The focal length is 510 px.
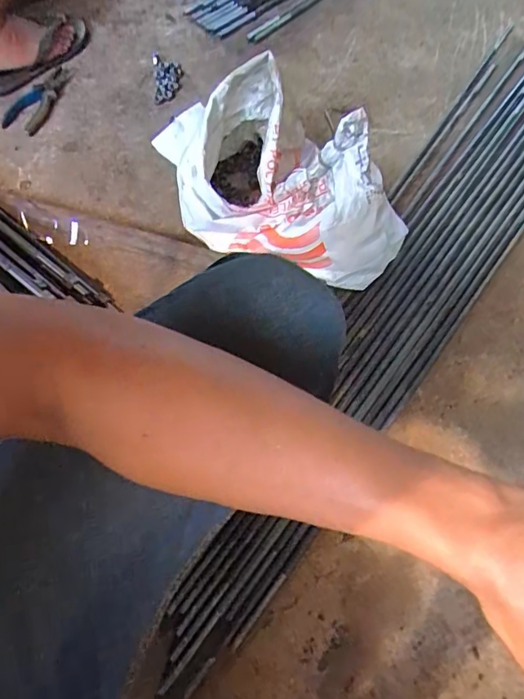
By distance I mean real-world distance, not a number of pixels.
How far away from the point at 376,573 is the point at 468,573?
0.426 metres

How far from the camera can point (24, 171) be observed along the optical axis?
90.6 centimetres

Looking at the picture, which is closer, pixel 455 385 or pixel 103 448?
pixel 103 448

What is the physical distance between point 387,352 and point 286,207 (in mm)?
263

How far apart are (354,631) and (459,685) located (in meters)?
0.127

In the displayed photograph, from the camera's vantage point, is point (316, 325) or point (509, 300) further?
point (509, 300)

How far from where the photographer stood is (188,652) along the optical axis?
0.591 metres

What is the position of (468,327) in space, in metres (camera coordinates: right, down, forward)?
(0.311, -0.034, 0.768)

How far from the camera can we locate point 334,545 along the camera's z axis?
650 mm

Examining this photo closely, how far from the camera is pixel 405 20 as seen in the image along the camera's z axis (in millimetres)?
1013

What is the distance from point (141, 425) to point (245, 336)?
8.8cm

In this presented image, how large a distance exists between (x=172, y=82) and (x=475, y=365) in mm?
750

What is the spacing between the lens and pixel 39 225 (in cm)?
86.3

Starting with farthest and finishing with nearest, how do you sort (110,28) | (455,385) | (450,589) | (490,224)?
(110,28) > (490,224) > (455,385) > (450,589)

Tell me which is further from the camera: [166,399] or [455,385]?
[455,385]

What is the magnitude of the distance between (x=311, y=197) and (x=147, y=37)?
1.898 feet

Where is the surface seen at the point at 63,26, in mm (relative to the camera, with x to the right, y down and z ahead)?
(-408, -662, 1043)

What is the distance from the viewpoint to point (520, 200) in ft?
2.857

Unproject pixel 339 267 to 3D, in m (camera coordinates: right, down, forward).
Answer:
(0.111, -0.118, 0.734)

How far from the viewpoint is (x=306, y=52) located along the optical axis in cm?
102.0

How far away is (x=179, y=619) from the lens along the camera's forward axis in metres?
0.611

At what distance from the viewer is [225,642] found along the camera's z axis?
1.953 ft

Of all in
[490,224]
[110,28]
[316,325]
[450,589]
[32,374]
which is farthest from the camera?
[110,28]
